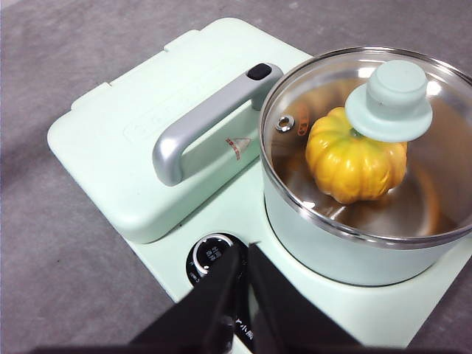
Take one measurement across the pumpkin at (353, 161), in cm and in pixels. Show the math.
Real size ≈ 7.9 cm
Edges: (308, 137), (396, 185)
Size in the image = √((396 - 308)² + (185 - 137)²) = 100 px
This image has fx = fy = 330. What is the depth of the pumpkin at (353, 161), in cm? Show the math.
Depth = focal length · real size / size in the image = 330 · 7.9 / 100 = 26.1 cm
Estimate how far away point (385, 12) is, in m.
0.526
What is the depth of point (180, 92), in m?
0.332
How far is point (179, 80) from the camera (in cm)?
34.3
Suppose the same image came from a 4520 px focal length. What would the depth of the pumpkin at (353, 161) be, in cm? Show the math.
Depth = focal length · real size / size in the image = 4520 · 7.9 / 100 = 357.1 cm
